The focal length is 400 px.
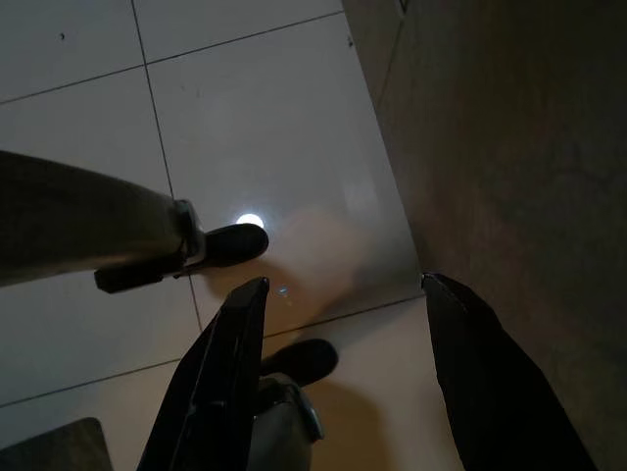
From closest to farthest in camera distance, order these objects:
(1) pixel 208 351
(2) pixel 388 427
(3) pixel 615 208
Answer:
(1) pixel 208 351 → (3) pixel 615 208 → (2) pixel 388 427

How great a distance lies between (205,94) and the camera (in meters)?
0.73

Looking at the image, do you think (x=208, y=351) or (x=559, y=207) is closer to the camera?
(x=208, y=351)

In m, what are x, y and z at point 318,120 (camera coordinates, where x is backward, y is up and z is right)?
(-0.713, 0.191, 0.007)

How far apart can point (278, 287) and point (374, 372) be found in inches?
8.18

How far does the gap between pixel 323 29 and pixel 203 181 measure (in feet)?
1.20

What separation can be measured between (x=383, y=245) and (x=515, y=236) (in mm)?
380

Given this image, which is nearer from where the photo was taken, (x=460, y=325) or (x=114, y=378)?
(x=460, y=325)

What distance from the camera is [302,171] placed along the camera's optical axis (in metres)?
0.70

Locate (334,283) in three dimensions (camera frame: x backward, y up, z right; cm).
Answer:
(-66.1, -9.5, 3.3)

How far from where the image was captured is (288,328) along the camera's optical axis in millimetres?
651

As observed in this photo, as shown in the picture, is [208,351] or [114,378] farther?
[114,378]

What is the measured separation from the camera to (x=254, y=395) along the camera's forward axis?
0.09 metres

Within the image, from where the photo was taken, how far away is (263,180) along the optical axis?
0.70 metres

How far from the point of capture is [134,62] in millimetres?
735

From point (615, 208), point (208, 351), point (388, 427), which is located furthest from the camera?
point (388, 427)

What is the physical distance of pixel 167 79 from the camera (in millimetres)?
736

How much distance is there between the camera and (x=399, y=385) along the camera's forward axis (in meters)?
0.62

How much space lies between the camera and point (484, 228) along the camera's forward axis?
339 millimetres

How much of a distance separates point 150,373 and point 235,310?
65.4 cm

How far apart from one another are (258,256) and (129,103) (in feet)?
1.22

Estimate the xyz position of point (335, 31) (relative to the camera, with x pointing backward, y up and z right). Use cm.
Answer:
(-74.6, 36.7, 3.9)

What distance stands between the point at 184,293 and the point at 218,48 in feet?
1.50
